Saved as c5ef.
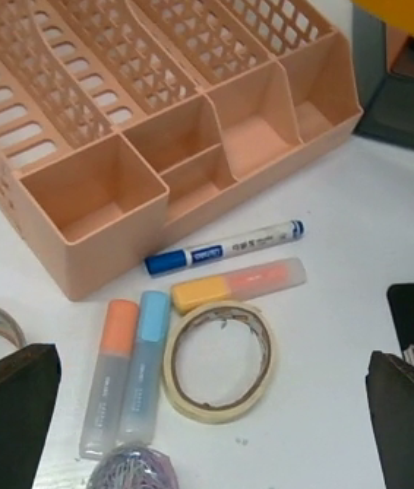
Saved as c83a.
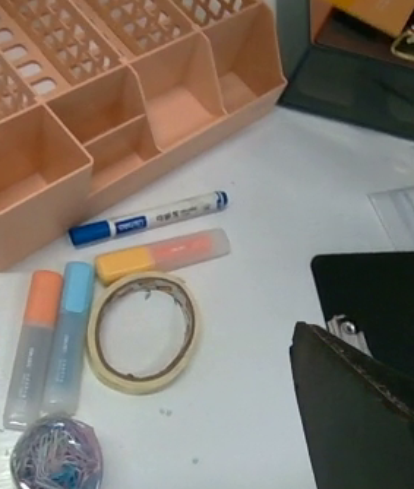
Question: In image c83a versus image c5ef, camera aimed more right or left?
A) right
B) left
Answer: A) right

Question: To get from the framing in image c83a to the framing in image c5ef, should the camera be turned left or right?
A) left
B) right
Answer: A) left

